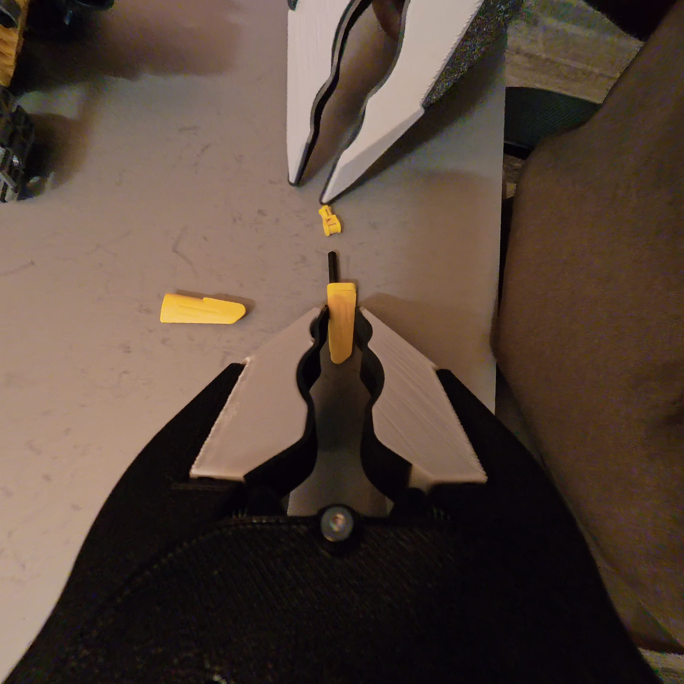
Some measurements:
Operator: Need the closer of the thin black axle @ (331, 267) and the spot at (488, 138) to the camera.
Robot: the thin black axle @ (331, 267)
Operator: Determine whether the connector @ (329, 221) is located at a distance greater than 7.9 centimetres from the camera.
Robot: yes
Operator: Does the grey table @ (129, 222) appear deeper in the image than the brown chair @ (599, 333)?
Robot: yes
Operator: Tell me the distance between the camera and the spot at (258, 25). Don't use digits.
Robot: nineteen centimetres
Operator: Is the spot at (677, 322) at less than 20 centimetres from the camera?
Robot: yes
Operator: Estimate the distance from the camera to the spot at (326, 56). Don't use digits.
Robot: twelve centimetres
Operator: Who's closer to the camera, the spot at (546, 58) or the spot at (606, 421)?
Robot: the spot at (606, 421)
